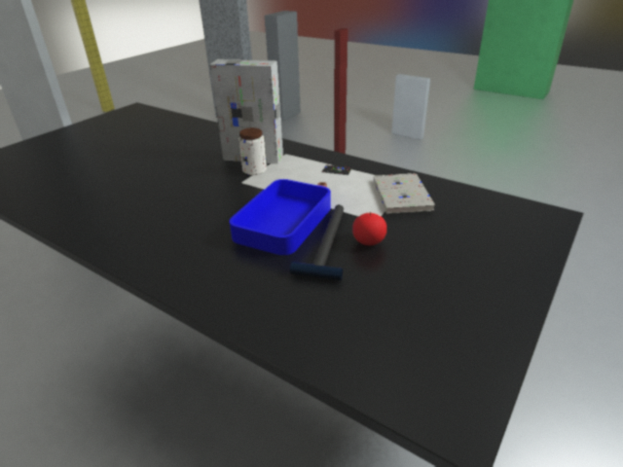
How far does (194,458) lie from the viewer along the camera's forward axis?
1.293 metres

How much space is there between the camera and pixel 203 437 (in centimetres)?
134.7

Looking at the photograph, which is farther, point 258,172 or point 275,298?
point 258,172

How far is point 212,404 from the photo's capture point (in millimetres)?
1440

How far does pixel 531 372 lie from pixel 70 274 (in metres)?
1.882

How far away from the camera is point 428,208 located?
118.8 cm

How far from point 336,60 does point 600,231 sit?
1580mm

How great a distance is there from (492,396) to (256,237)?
1.914 ft

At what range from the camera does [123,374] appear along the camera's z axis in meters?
1.548

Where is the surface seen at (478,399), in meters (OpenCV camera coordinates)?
(0.263, 0.261, 0.715)

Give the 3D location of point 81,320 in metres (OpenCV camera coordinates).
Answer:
(-0.895, 0.339, 1.768)

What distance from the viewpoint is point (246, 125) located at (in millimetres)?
1399

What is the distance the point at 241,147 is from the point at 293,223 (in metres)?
0.340

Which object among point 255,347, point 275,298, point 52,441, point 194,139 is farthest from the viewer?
point 194,139

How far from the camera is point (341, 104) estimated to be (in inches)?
102.00

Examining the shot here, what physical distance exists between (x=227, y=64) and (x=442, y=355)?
98.6 cm

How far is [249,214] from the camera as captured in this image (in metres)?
1.154

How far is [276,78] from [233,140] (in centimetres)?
23.9

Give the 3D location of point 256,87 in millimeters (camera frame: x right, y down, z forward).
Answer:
(-160, -426, 1323)

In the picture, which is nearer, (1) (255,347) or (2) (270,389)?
(1) (255,347)

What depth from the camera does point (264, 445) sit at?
132.2cm

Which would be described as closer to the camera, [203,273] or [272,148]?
[203,273]

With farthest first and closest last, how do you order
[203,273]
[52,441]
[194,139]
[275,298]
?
[194,139] → [52,441] → [203,273] → [275,298]
